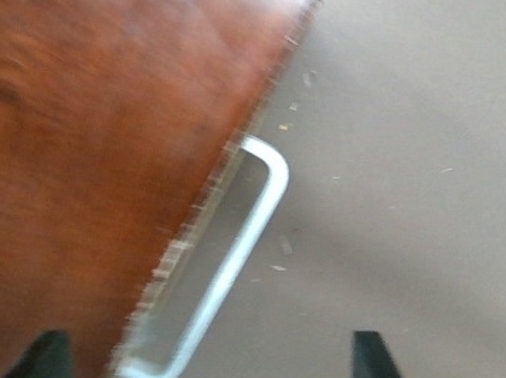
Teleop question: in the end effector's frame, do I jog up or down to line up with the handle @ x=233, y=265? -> Down.
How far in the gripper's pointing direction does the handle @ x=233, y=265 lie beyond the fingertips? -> 30.9cm.
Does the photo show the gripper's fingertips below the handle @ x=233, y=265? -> Yes.
